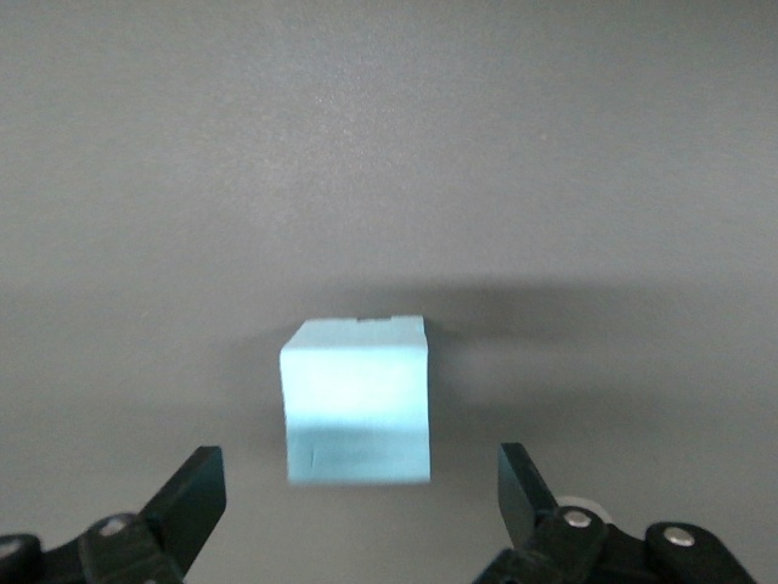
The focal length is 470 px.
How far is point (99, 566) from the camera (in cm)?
9.0
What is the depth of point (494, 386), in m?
0.246
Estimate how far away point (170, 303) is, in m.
0.244
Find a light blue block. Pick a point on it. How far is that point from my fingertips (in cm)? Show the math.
Where the fingertips would meet: pixel (363, 475), depth ≈ 16.4 cm
Light blue block: pixel (353, 374), depth ≈ 18.8 cm
Forward = object depth - fingertip depth = 18.8 - 16.4 = 2.4 cm
Right of the fingertips ≈ -0.5 cm
Down from the fingertips ≈ -3.2 cm
Straight-line distance = sqrt(forward^2 + right^2 + down^2) = sqrt(2.4^2 + (-0.5)^2 + (-3.2)^2) = 4.0 cm
